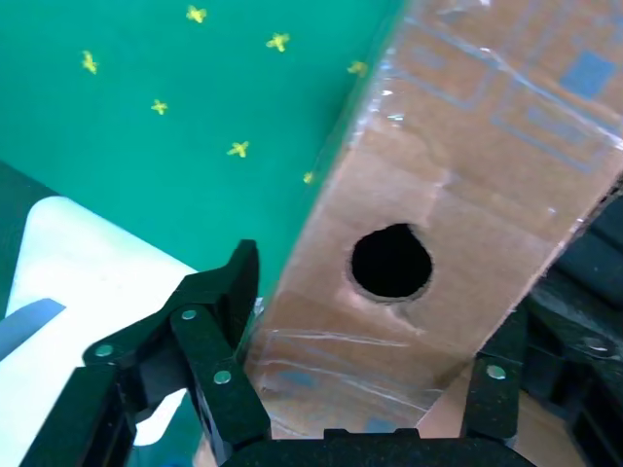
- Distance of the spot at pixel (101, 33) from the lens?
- Roughly 319 mm from the viewpoint.
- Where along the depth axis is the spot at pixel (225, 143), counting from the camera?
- About 339 mm.
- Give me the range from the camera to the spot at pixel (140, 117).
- That's 342 mm.
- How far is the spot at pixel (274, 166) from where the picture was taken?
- The camera is 342 mm from the spot at pixel (274, 166).
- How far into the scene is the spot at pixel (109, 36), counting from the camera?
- About 318 mm from the camera.
